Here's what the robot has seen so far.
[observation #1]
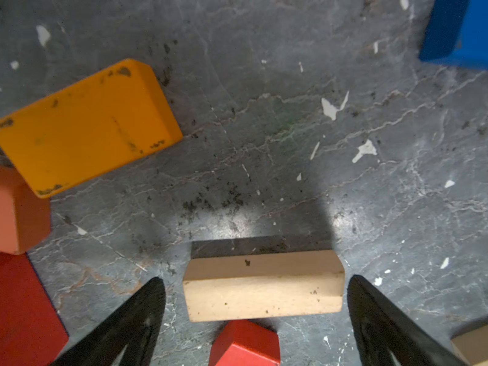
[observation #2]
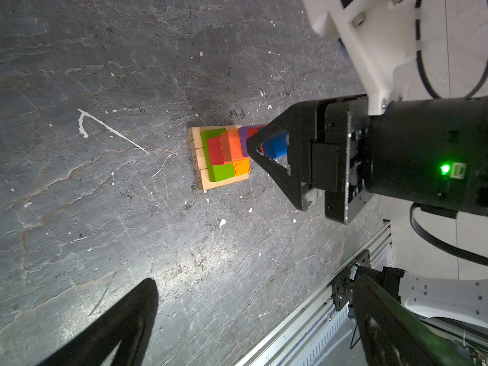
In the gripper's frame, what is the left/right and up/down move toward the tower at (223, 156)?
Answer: Left: 3.3 centimeters, up: 0.4 centimeters
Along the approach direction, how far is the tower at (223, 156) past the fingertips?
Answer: ~14.5 centimeters
